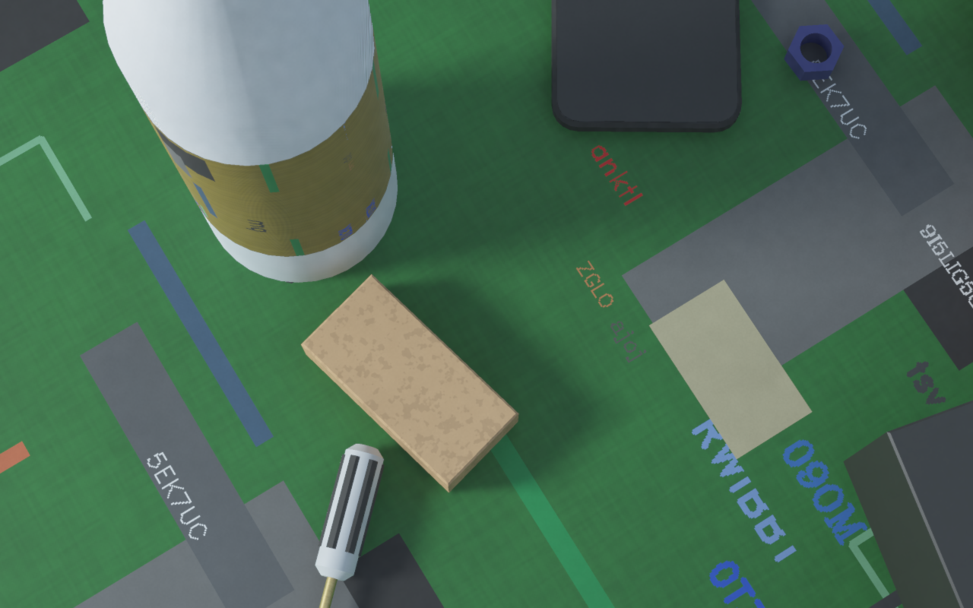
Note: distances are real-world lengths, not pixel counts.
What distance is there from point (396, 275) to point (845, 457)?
0.607 ft

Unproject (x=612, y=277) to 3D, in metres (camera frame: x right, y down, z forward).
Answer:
(0.049, -0.010, 0.677)

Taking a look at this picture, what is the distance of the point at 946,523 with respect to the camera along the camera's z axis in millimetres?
582

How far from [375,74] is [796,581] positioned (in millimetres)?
252

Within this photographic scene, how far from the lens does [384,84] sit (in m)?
0.695

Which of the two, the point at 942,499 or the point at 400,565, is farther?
the point at 400,565

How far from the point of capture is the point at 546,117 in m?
0.692

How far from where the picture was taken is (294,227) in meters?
0.601

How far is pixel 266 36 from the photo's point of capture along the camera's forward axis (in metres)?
0.471

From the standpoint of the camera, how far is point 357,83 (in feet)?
1.713

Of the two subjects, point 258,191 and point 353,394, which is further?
point 353,394

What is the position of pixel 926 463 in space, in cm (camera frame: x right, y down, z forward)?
(14.8, 5.3, 58.6)

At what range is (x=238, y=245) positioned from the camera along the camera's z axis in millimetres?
640

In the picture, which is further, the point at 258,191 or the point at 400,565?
the point at 400,565

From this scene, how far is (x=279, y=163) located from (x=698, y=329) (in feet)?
0.685

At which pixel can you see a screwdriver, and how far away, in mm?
(348,516), 641 mm

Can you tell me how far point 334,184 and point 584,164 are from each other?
14.4 centimetres

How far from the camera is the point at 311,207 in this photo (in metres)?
0.584
